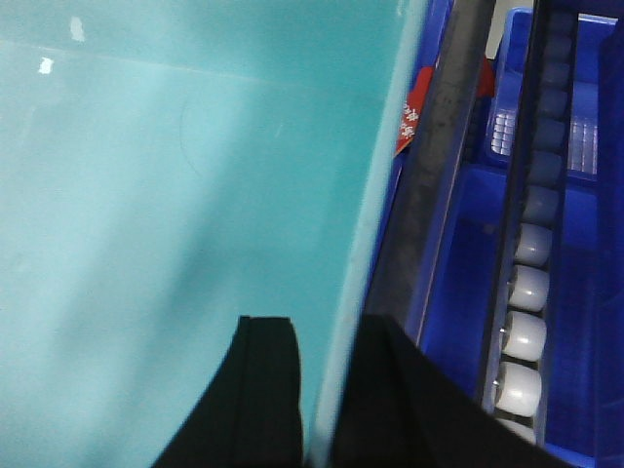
Taking depth into account, the spot at (156,15) and the spot at (176,259) are 0.11 m apart.
The 3D distance between the spot at (428,103) and the spot at (88,129) comes to 0.27 m.
Comparing the spot at (413,57) with the spot at (428,103), the object at greater depth is the spot at (428,103).
As the crow flies, the spot at (413,57) to the spot at (168,114) is 0.13 m.
Measured from the camera, the closer of the spot at (152,445) and the spot at (168,114) is the spot at (152,445).
